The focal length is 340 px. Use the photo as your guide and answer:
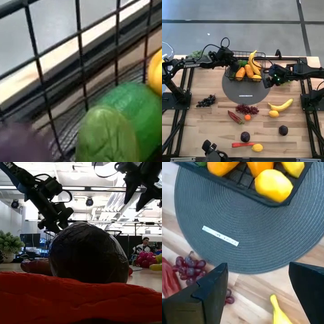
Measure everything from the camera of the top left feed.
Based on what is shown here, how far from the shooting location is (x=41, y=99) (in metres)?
0.25

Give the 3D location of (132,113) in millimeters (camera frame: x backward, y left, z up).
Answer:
(-210, -32, -21)

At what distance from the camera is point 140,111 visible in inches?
8.32

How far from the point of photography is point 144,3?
1.018 ft

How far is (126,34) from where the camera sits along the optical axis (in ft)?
0.95

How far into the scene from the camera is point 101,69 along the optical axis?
0.910ft

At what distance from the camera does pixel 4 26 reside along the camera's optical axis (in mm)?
1417

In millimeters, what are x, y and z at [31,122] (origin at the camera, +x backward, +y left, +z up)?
(-249, 36, -32)

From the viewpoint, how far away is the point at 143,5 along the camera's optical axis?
309 mm

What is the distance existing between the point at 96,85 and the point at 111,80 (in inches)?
0.54

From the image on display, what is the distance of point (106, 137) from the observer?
0.17 metres

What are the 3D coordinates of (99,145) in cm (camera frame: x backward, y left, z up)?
(-17.2, -1.0, -3.4)

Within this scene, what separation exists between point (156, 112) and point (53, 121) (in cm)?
8.0

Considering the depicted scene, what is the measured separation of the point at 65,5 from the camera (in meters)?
1.50
